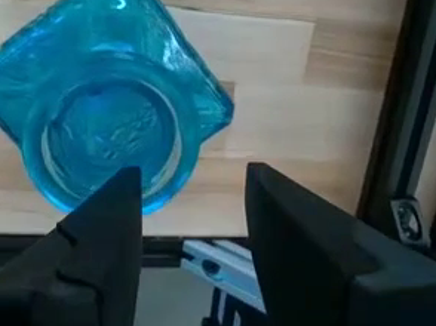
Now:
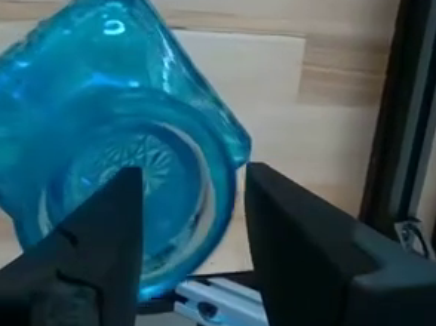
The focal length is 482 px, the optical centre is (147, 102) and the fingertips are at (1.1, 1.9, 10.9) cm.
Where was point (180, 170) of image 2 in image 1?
[158, 123]
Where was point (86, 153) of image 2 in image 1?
[84, 104]
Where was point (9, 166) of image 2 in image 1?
[25, 115]
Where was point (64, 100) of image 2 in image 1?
[71, 62]
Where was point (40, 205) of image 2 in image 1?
[43, 136]
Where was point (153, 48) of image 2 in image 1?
[148, 22]
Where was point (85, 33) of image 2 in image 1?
[93, 7]
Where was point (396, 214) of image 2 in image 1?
[394, 192]
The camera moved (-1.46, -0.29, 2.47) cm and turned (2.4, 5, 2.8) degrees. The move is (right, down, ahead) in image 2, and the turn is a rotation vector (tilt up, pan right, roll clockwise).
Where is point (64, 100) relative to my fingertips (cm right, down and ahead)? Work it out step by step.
Same point in image 1: (71, 62)
Lens distortion: small
Corrected for the turn = (71, 62) rotated by (-2.4, -5, -2.8) degrees = (26, 87)
Shift in x = 26 - 64 = -38 px
Pixels from centre = 26 - 147 = -121 px
Depth = (focal length · move right - pixels from centre · move ahead) / shift = (482 · (-1.46) - (-121) · 2.47) / (-38) = (-703.72 - (-298.87)) / (-38) = -404.85 / (-38) = 10.7 cm
Right of the camera = (x - centre x) · depth / focal length = (64 - 147) · 10.7 / 482 = -1.8 cm
Down from the camera = (y - centre y) · depth / focal length = (100 - 102) · 10.7 / 482 = 0.0 cm
Offset = (right, down, depth) - fingertips = (-1.8, 0.0, 10.7) - (1.1, 1.9, 10.9) = (-2.9, -1.9, -0.2) cm
Is that point where the fingertips would close? no
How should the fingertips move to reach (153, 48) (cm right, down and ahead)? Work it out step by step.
Same point in image 1: (148, 22)
Lens distortion: small
Corrected for the turn = (148, 22) rotated by (-2.4, -5, -2.8) degrees = (103, 43)
Shift in x = 103 - 153 = -50 px
Pixels from centre = 103 - 147 = -44 px
Depth = (focal length · move right - pixels from centre · move ahead) / shift = (482 · (-1.46) - (-44) · 2.47) / (-50) = (-703.72 - (-108.68)) / (-50) = -595.04 / (-50) = 11.9 cm
Right of the camera = (x - centre x) · depth / focal length = (153 - 147) · 11.9 / 482 = 0.1 cm
Down from the camera = (y - centre y) · depth / focal length = (48 - 102) · 11.9 / 482 = -1.3 cm
Offset = (right, down, depth) - fingertips = (0.1, -1.3, 11.9) - (1.1, 1.9, 10.9) = (-1.0, -3.2, 1.0) cm
Is that point where the fingertips would close? no
